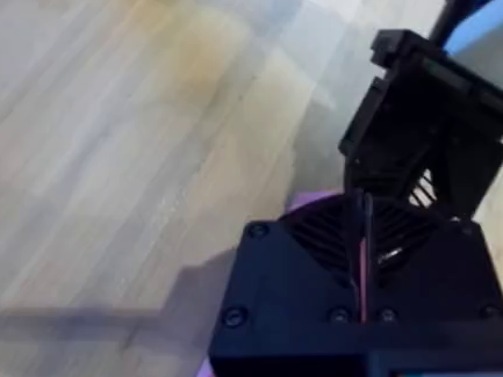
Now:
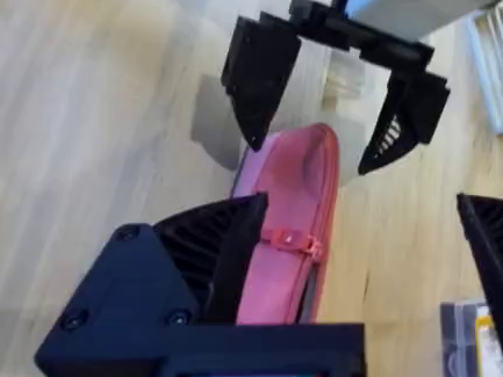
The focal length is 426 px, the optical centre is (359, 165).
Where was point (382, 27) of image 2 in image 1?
[492, 74]
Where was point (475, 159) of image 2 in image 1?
out of view
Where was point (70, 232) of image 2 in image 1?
[50, 265]
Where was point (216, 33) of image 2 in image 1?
[286, 65]
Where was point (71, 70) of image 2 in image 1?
[113, 76]
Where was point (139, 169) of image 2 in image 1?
[156, 204]
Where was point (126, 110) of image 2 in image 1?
[160, 132]
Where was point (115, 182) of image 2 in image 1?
[123, 214]
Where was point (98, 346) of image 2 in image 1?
on the gripper
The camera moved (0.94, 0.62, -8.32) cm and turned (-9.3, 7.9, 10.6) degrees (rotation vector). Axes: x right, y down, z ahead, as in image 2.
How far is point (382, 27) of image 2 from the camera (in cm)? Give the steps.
In image 1: (492, 74)
Lens distortion: small
Without the rotation = (492, 74) rotated by (9.3, -7.9, -10.6) degrees = (410, -16)
Shift in y = -16 - 27 = -43 px
Pixels from centre = -16 - 165 = -181 px
Depth = (focal length * move down - pixels from centre * move ahead) / shift = (426 * 0.62 - (-181) * (-8.32)) / (-43) = (264.12 - 1505.92) / (-43) = -1241.8 / (-43) = 28.9 cm
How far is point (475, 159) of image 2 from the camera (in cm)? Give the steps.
In image 1: out of view, so can't triangulate
Depth: about 58.5 cm
